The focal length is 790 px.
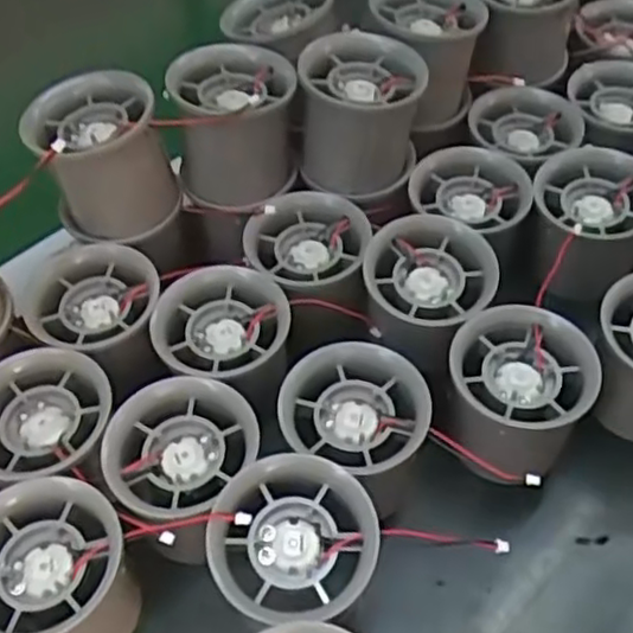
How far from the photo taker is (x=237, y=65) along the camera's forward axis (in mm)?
360

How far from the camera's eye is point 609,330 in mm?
319

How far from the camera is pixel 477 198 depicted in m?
0.38

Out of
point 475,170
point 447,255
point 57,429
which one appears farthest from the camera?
point 475,170

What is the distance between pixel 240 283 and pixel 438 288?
8.6 cm

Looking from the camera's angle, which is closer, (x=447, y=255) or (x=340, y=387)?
(x=340, y=387)

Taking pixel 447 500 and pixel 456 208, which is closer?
pixel 447 500

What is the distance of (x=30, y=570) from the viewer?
275 millimetres

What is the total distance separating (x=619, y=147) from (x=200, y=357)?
0.721ft

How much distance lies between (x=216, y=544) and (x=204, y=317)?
0.344 ft

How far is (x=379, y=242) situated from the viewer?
34.4cm

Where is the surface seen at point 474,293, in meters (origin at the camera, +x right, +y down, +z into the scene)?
(0.069, -0.010, 0.345)

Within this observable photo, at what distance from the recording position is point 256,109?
0.33 m

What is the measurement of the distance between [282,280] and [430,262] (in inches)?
2.63

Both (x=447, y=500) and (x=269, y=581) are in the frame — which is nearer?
(x=269, y=581)

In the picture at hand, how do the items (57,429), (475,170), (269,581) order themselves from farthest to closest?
1. (475,170)
2. (57,429)
3. (269,581)

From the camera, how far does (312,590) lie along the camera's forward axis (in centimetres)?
26.3

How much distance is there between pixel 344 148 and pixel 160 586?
219mm

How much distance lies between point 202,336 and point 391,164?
0.14 m

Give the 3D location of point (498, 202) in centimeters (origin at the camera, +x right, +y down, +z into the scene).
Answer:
(8.5, -5.4, 37.1)

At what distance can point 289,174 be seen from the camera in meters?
0.38

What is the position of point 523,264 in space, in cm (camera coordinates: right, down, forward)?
(10.5, -2.6, 40.2)

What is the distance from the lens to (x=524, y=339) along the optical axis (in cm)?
32.5
